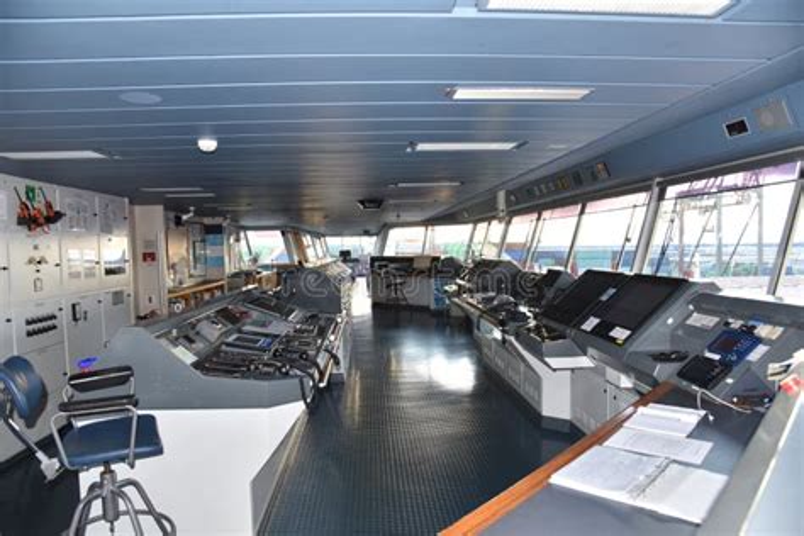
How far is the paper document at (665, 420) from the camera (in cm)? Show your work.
Edge pixels: (625, 425), (704, 413)
Real span: about 30.2 cm
Apparent span = sqrt((704 - 625)^2 + (425 - 413)^2) = 80 px
Focal length: about 540 px
Distance from the camera = focal length * real span / apparent span = 540 * 30.2 / 80 = 203.8 cm
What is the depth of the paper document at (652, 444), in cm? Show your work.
Edge pixels: (612, 435), (708, 454)
Real span: about 31.7 cm
Apparent span = sqrt((708 - 612)^2 + (454 - 435)^2) = 98 px
Distance from the camera = focal length * real span / apparent span = 540 * 31.7 / 98 = 174.7 cm
